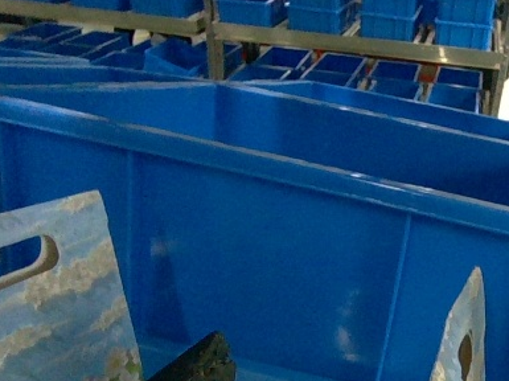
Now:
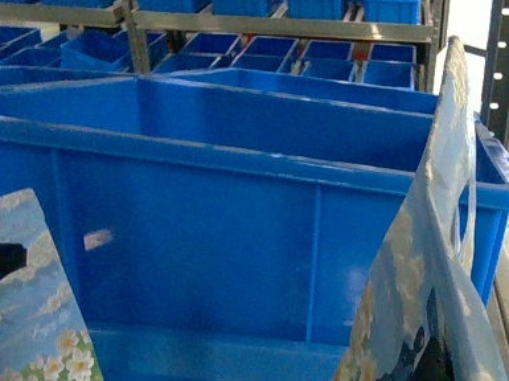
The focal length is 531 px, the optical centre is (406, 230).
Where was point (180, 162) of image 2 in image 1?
[258, 174]
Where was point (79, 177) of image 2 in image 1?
[150, 182]
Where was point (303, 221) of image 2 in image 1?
[386, 252]
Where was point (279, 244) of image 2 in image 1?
[356, 274]
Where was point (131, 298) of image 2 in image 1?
[189, 317]
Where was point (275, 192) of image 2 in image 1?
[359, 216]
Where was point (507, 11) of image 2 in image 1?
out of view
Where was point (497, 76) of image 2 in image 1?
out of view
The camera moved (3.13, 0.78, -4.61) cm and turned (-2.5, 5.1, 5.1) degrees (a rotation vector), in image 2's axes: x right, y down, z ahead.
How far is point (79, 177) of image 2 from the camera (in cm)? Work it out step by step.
Same point in image 1: (150, 182)
Lens distortion: small
Without the rotation = (150, 182) rotated by (2.5, -5.1, -5.1) degrees = (83, 182)
Shift in y = 182 − 177 = 5 px, too small to triangulate
Depth ≈ 36.7 cm
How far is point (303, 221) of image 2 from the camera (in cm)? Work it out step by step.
Same point in image 1: (386, 252)
Lens distortion: small
Without the rotation = (386, 252) rotated by (2.5, -5.1, -5.1) degrees = (339, 233)
Shift in x = 339 − 303 = 36 px
Pixels from centre = 339 − 406 = -67 px
Depth = (focal length × move right − pixels from centre × move ahead) ÷ shift = (531 × 3.13 − (-67) × (-4.61)) ÷ 36 = (1662.03 − 308.87) ÷ 36 = 1353.16 ÷ 36 = 37.6 cm
